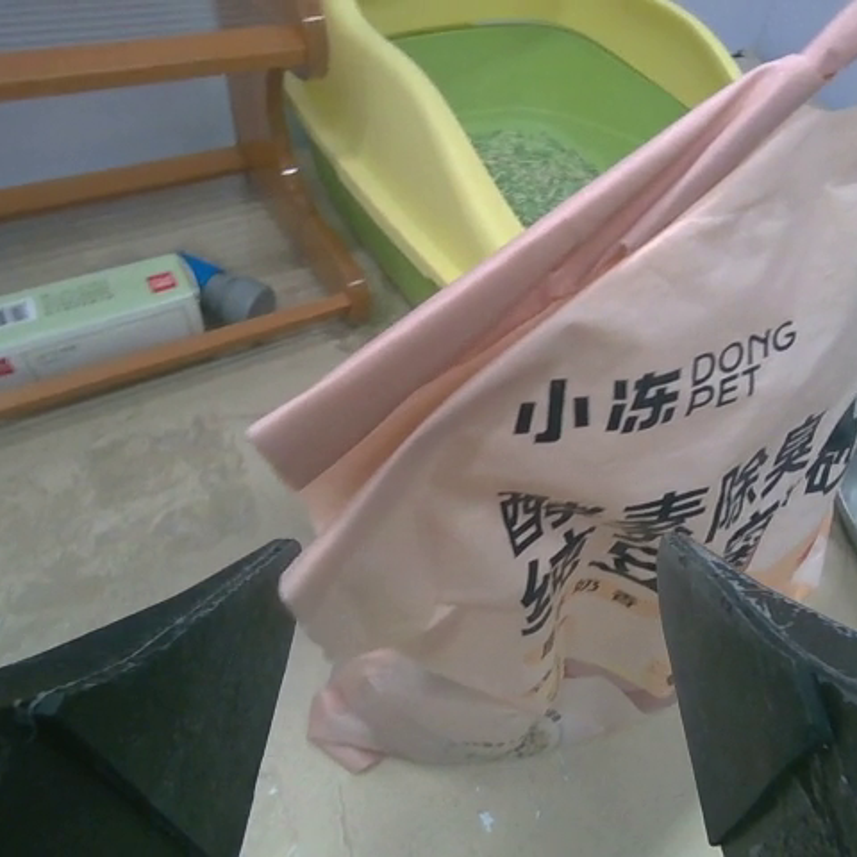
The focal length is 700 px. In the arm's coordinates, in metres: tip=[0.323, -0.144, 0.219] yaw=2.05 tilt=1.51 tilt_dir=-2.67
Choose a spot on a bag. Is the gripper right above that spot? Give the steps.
Bag: at (650, 449)
Where the gripper would land: (477, 551)
Error right in the picture ≈ 0.033 m
Error up in the picture ≈ 0.014 m
Picture right, in the arm's axes = (cos(yaw), sin(yaw)) = (cos(2.05), sin(2.05)) = (-0.461, 0.887)
Picture up, in the arm's axes = (-sin(yaw), cos(yaw)) = (-0.887, -0.461)
Move = error right × picture right + error up × picture up = 0.033 × (-0.461, 0.887) + 0.014 × (-0.887, -0.461) = (-0.028, 0.023) m
New position = tip + move = (0.323, -0.144) + (-0.028, 0.023) = (0.295, -0.121) m
Length of the move = √((-0.028)² + 0.023²) = 0.036 m
Lined up (within 0.02 m)? 0.036 ≥ 0.02, so no
